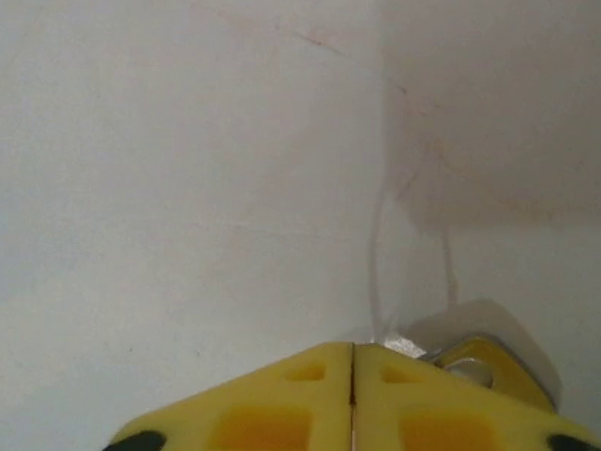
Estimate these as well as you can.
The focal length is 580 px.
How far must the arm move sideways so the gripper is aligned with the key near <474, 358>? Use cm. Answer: 1.9 cm right
